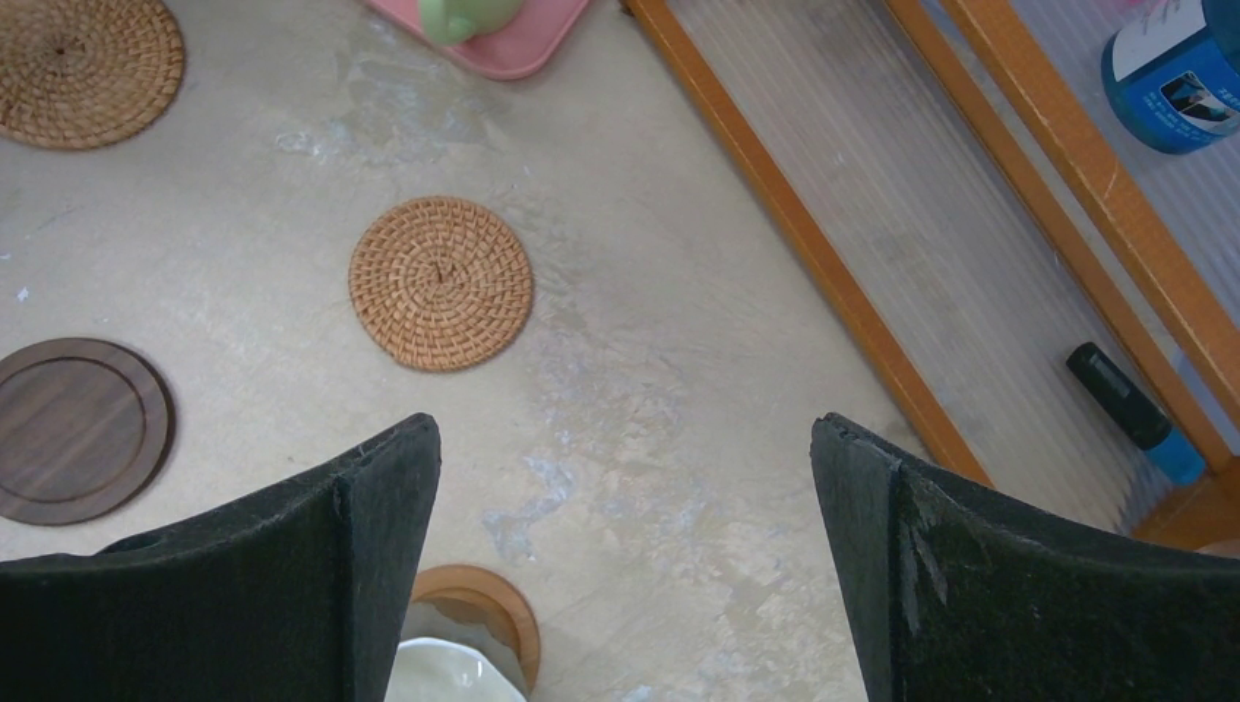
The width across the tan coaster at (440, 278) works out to 9.6 centimetres.
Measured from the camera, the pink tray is 37.9 centimetres away.
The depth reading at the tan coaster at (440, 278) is 35.2 centimetres.
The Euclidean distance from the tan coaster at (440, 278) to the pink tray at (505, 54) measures 14.4 centimetres.
